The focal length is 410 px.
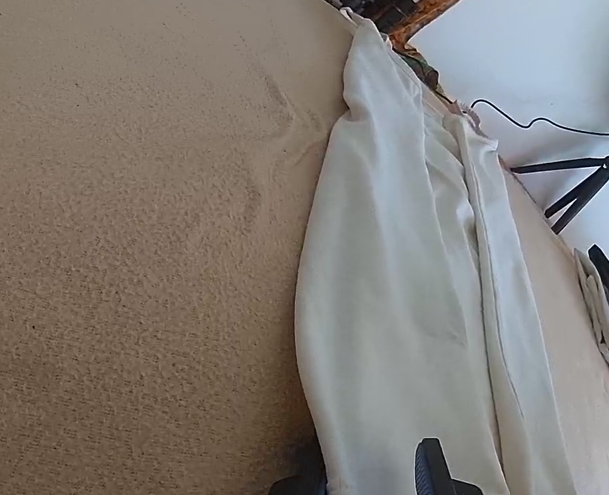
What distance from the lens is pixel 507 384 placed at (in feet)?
0.597

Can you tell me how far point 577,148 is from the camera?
571mm

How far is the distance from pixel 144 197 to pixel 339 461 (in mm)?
104

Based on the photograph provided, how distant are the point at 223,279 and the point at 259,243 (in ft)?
0.081

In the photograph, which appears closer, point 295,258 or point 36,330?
point 36,330

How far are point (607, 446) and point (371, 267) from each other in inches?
14.23

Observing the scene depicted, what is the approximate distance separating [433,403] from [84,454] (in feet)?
0.412

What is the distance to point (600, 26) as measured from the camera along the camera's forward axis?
41.8 cm

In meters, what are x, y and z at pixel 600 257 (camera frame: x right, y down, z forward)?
(0.477, -0.007, 0.542)

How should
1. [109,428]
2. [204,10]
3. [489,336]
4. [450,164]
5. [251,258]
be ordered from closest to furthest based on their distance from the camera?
[109,428]
[251,258]
[489,336]
[204,10]
[450,164]

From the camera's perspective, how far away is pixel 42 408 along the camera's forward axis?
3.02 inches

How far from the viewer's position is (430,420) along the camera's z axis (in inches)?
5.49

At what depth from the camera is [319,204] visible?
0.179 meters

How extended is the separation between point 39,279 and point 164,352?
0.042m

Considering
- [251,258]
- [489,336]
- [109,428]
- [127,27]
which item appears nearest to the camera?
[109,428]

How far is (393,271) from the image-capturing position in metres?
0.178

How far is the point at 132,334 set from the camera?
10.2 centimetres

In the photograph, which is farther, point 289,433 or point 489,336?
point 489,336

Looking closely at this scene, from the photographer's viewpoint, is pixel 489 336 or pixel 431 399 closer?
pixel 431 399

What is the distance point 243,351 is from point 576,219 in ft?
2.551

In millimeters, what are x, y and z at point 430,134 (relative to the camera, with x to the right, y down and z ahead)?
(106, -103, 339)

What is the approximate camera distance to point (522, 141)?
23.36 inches

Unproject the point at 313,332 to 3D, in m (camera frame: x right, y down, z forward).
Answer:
(0.003, 0.028, 0.134)
